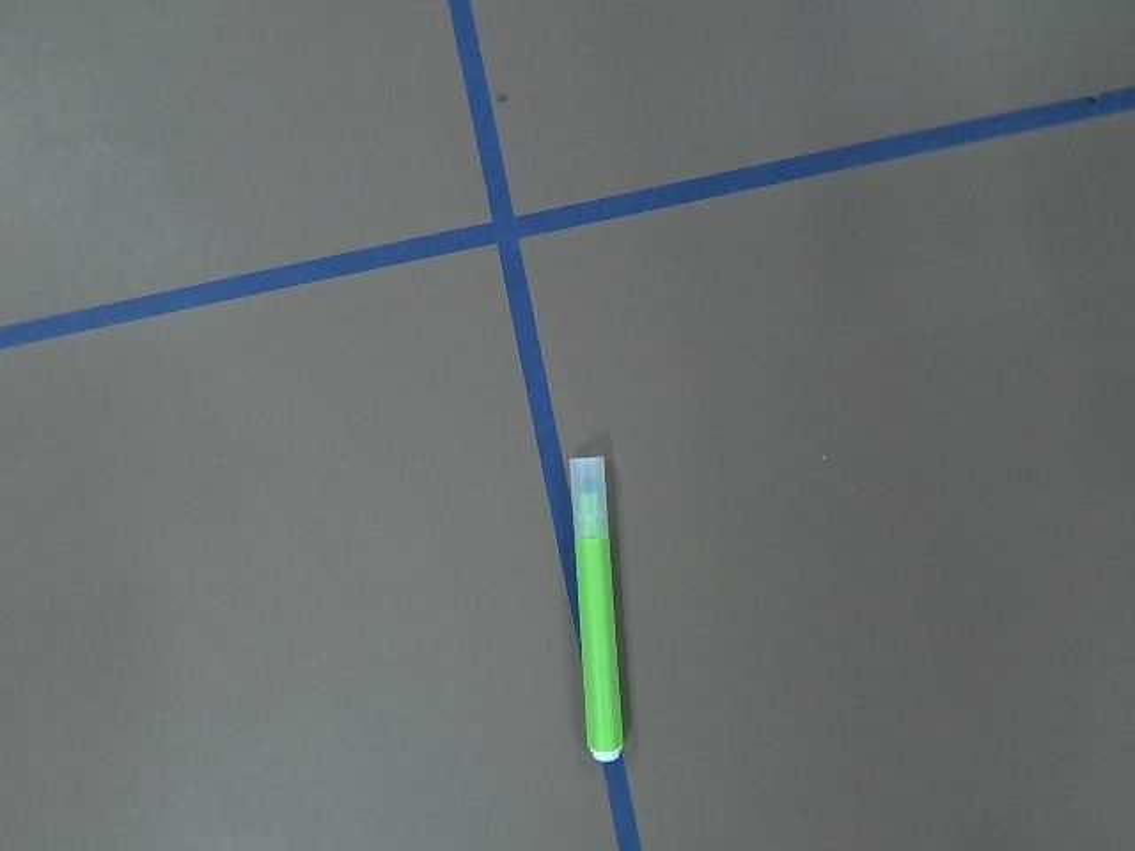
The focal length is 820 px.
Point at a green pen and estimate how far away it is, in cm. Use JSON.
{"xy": [598, 612], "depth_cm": 36.5}
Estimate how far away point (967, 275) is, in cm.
37.1
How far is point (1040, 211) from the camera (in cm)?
36.9
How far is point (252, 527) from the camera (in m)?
0.385
